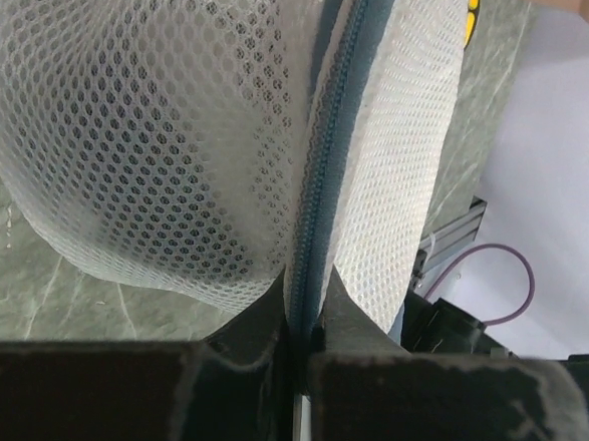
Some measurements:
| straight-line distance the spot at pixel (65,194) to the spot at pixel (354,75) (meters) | 0.097 |
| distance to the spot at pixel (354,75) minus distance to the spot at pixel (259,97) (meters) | -0.032 |
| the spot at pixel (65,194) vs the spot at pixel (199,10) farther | spot at pixel (65,194) |
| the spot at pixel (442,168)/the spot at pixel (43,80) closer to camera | spot at pixel (43,80) |
